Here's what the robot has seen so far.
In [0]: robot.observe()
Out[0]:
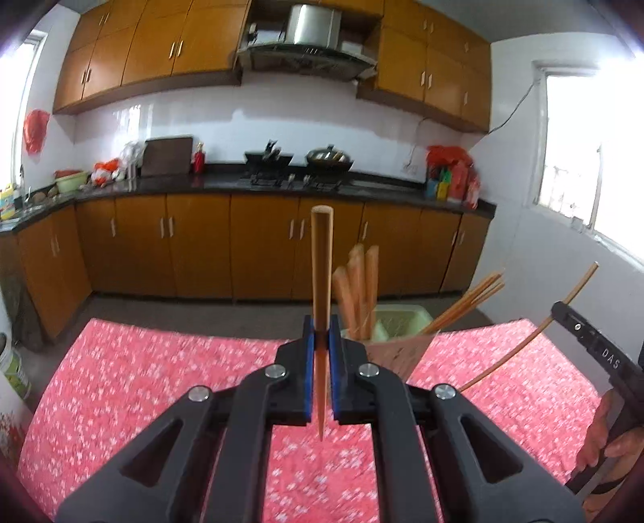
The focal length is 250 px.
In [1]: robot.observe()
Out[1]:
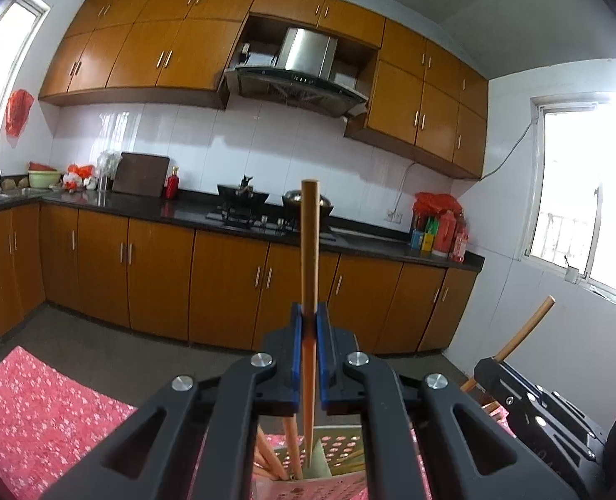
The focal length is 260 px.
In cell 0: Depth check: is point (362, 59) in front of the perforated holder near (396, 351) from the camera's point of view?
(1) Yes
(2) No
(2) No
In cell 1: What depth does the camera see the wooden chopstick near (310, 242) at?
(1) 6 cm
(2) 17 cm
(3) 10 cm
(3) 10 cm
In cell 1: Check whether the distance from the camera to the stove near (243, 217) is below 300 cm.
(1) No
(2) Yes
(2) Yes
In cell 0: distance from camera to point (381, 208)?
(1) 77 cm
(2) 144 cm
(2) 144 cm
